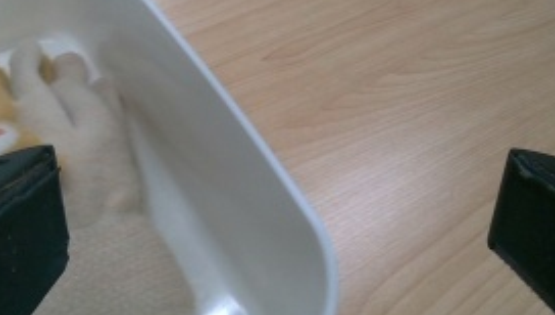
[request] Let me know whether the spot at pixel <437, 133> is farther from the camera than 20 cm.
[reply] Yes.
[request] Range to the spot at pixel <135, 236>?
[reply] 18.2 cm.
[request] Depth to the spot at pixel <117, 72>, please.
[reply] 25.8 cm.
